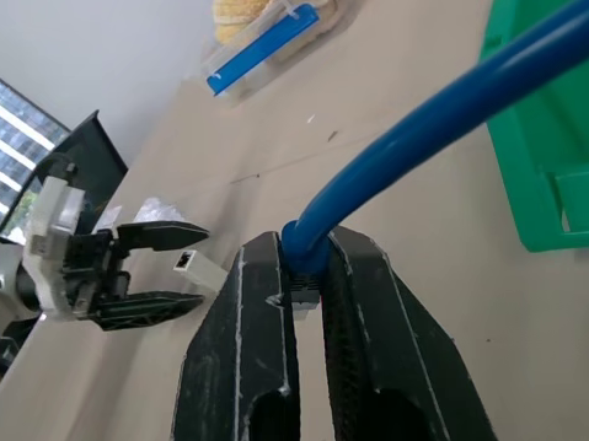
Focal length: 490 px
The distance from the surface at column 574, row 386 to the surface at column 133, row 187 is 57.5 cm.
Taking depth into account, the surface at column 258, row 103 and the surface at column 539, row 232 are 36.9 cm apart.
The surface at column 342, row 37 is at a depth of 45.7 cm.
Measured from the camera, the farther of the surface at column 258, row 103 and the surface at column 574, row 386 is the surface at column 258, row 103.
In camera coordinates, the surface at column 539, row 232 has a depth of 17.8 cm.
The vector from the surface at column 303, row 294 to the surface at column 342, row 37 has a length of 41.6 cm.
